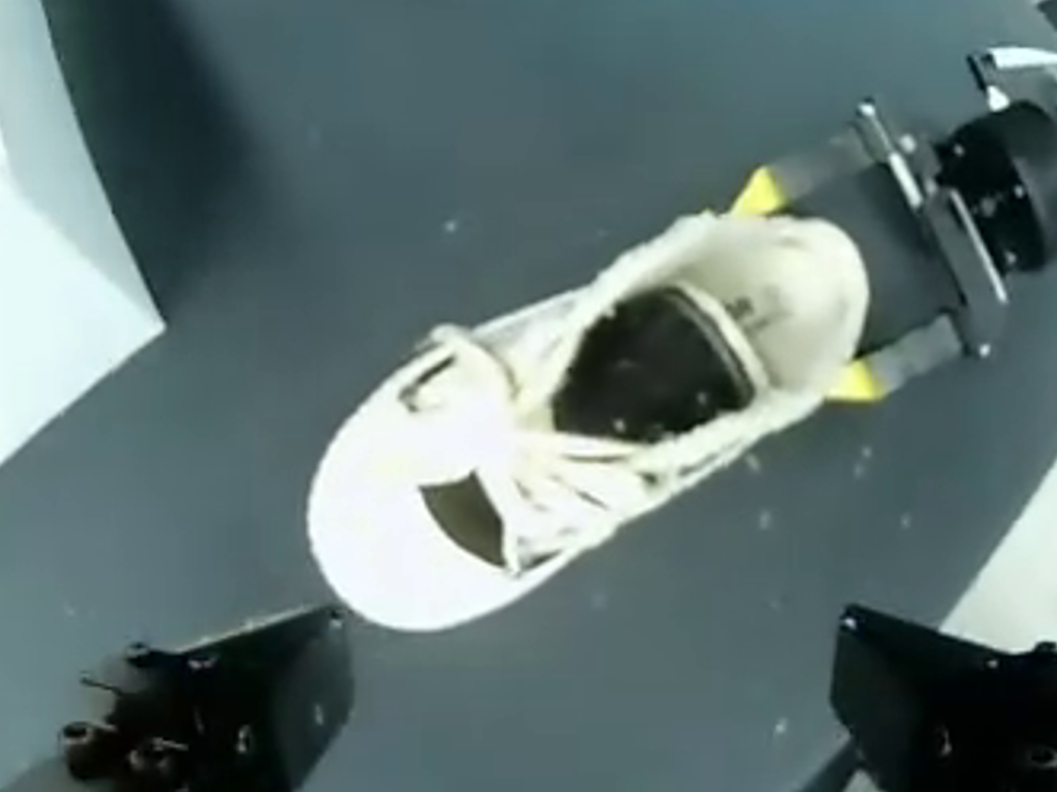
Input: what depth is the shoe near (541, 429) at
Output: 212 millimetres
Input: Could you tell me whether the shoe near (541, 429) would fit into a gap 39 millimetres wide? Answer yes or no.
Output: no
